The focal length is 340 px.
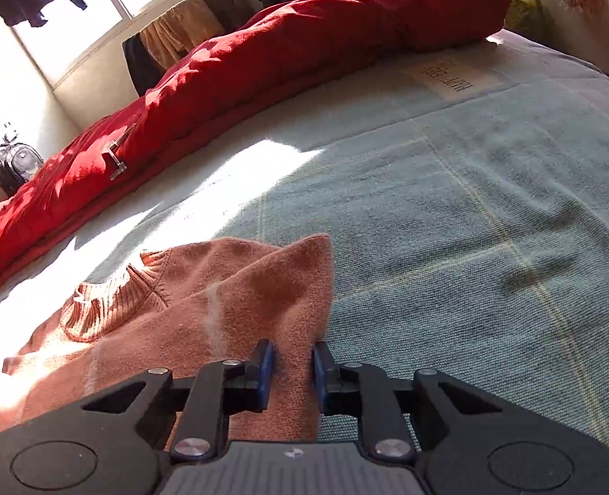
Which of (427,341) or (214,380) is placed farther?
(427,341)

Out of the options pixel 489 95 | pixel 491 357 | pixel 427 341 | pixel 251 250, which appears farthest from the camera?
pixel 489 95

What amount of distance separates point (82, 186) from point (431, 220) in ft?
2.126

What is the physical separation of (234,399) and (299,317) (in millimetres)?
67

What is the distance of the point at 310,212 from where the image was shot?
0.867 feet

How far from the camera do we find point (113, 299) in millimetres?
283

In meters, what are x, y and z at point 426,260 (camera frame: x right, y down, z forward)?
(0.072, 0.007, 0.192)

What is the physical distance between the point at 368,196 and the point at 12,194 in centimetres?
197.5

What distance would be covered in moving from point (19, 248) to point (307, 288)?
0.903m

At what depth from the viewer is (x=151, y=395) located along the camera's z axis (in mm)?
71

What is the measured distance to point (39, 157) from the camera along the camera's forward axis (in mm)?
1507

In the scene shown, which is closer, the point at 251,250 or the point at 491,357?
the point at 491,357

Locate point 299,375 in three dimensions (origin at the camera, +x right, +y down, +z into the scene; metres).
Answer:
(-0.002, 0.051, 0.131)

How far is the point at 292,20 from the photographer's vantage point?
0.431 metres

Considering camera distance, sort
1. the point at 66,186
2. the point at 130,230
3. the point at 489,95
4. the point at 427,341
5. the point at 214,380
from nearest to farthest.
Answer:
1. the point at 214,380
2. the point at 427,341
3. the point at 489,95
4. the point at 130,230
5. the point at 66,186

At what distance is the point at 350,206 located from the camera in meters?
0.251

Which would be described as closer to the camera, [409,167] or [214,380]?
[214,380]

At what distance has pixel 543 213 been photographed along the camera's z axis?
0.572ft

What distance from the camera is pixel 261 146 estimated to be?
39.7 centimetres

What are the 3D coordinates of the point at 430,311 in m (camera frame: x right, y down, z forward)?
(0.066, 0.032, 0.167)

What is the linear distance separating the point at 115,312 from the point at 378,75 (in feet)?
1.453

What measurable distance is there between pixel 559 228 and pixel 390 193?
0.125 metres

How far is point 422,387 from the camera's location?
80 mm
